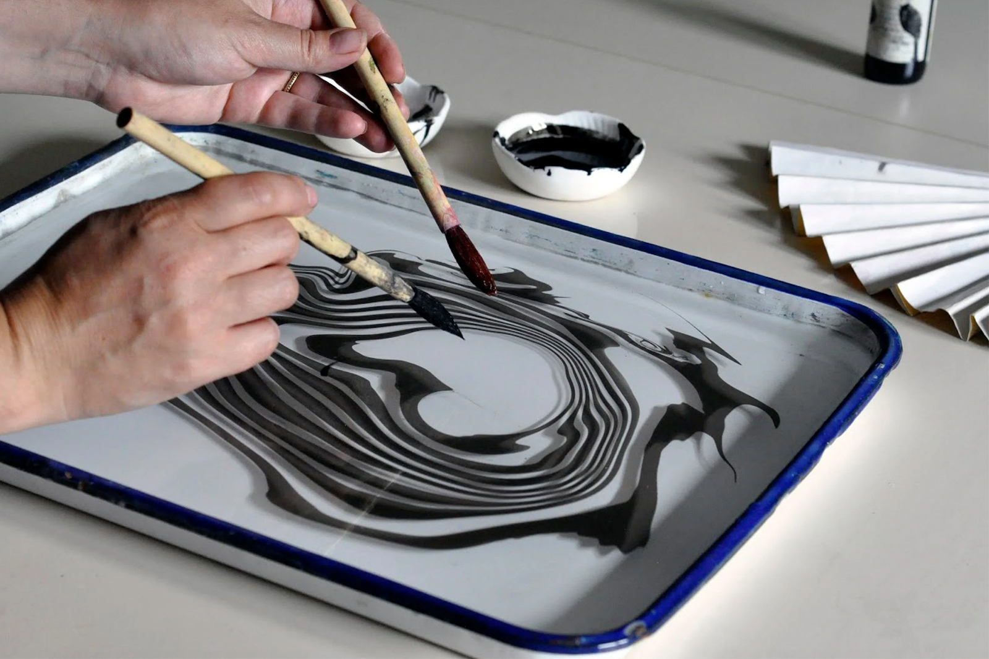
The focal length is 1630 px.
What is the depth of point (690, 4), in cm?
125.7
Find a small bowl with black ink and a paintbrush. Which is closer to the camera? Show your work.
Small bowl with black ink: at (567, 153), depth ≈ 100.1 cm
Paintbrush: at (301, 223), depth ≈ 74.1 cm
Depths: 74.1 < 100.1
Closer to the camera: paintbrush
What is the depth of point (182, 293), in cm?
71.4
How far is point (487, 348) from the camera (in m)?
0.843
